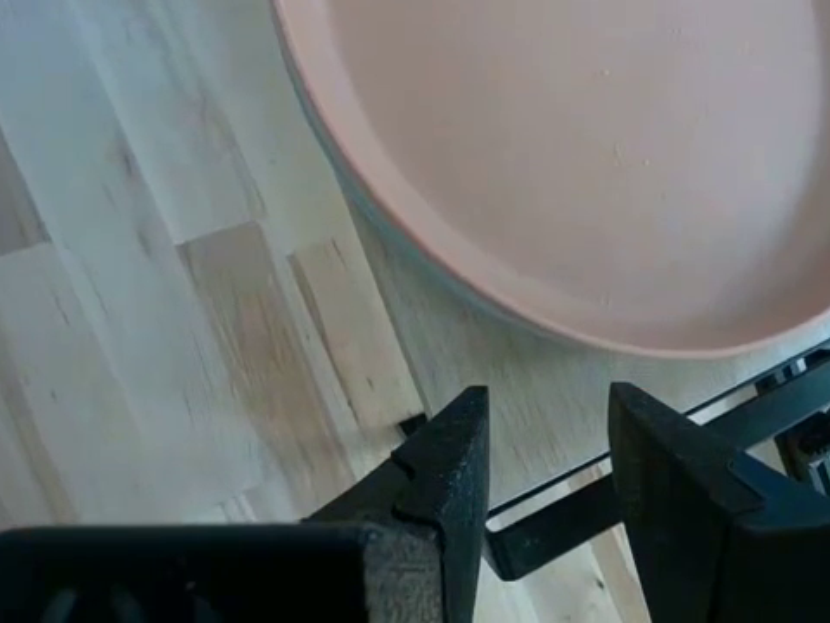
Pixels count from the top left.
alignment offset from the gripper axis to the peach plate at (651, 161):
right 3.1 cm, up 4.0 cm
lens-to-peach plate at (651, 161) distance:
15.4 cm
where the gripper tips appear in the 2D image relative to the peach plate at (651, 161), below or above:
below
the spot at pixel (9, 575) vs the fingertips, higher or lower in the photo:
lower
